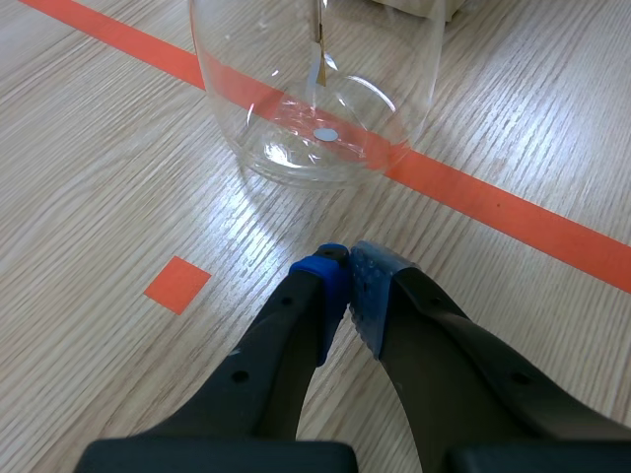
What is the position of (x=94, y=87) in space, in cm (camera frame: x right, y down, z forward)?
(-13.0, -9.1, 22.1)

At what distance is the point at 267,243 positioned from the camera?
16.3cm

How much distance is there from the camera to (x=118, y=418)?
0.14 m

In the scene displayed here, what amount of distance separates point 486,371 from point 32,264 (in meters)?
0.18

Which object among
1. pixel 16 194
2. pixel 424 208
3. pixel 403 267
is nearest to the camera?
pixel 403 267

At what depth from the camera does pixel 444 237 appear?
158 mm

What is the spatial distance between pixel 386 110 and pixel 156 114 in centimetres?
12.2

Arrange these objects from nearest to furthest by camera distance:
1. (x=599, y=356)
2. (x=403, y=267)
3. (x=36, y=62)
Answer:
(x=403, y=267)
(x=599, y=356)
(x=36, y=62)

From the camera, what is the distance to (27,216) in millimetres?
181

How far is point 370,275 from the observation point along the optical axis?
0.360 ft

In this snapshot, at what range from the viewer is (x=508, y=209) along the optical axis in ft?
0.53

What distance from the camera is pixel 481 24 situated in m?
0.22

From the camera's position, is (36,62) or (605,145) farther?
(36,62)

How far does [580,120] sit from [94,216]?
232 mm

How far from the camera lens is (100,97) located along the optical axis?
21.7 cm

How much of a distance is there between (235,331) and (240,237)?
0.133 feet

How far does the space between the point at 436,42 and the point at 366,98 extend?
58mm

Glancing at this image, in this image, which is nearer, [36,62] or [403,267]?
[403,267]

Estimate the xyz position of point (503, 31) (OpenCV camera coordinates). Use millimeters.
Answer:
(104, -121, 216)

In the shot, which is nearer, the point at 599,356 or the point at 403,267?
the point at 403,267

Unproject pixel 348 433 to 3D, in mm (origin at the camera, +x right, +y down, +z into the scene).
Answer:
(10, 62, 127)

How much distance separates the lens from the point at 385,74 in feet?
0.68

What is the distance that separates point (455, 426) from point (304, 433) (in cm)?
6.4
